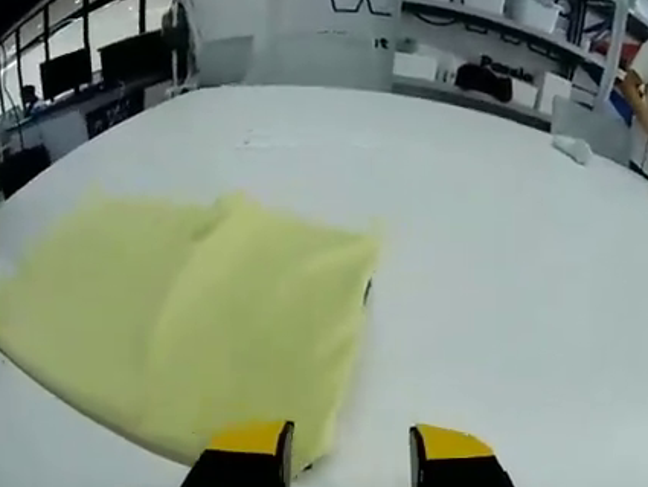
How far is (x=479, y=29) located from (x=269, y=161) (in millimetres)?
2506

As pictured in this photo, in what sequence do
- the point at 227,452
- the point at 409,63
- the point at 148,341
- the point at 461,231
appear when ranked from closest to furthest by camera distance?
the point at 227,452, the point at 148,341, the point at 461,231, the point at 409,63

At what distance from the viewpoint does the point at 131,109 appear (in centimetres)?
188.6

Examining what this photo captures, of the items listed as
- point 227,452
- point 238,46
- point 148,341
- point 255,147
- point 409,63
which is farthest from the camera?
point 238,46

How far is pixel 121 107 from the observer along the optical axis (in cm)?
179.5

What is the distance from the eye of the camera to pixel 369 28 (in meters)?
2.097

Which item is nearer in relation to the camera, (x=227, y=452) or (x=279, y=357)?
(x=227, y=452)

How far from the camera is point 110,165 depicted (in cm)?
45.1

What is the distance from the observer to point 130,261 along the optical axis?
24.8 cm

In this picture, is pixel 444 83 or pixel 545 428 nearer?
pixel 545 428

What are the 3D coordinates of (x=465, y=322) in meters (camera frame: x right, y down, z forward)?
(0.103, 0.056, 0.212)

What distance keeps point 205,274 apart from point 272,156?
0.255 m

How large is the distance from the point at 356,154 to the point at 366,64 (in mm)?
1618

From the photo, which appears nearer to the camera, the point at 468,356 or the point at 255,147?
the point at 468,356

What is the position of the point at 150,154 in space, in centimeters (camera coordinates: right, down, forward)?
(-29.2, -15.5, 47.3)

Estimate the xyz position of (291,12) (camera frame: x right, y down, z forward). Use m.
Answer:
(-0.278, -1.867, 2.102)

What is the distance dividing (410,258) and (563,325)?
148mm

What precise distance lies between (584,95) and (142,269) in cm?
281.1

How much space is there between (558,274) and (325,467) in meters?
0.282

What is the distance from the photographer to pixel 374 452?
13.9cm

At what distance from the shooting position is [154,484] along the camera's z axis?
0.114 metres

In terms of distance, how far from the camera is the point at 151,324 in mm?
199

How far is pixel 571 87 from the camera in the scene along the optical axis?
1530mm
